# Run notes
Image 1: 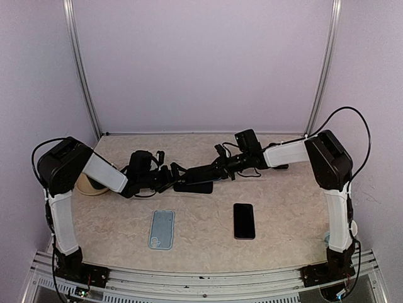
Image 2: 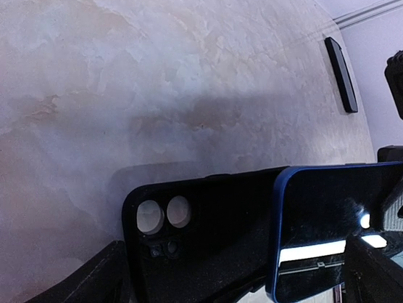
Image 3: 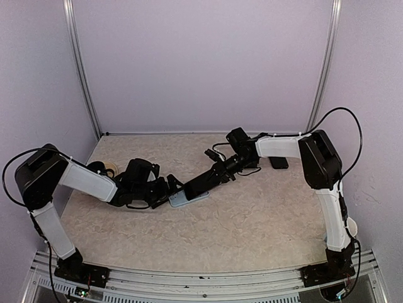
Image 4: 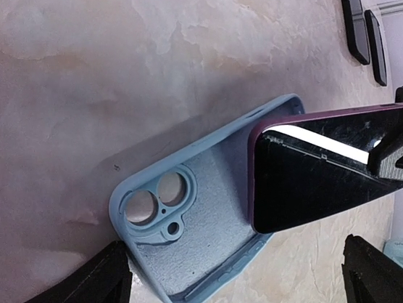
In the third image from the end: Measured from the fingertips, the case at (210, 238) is 4.3 centimeters away.
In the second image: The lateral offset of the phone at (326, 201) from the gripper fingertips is 4.4 centimeters to the right.
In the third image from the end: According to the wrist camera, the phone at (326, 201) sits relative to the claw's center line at 0.6 centimeters up.
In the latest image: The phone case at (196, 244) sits 3.7 centimeters from the gripper's fingertips.
